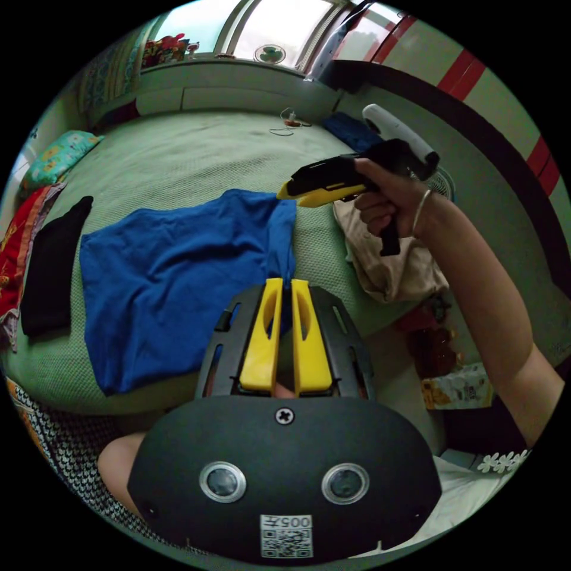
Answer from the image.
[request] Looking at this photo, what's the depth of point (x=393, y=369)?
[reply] approximately 1.110 metres
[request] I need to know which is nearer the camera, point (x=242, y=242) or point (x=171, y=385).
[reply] point (x=171, y=385)
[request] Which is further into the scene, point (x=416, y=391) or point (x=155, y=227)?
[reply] point (x=416, y=391)
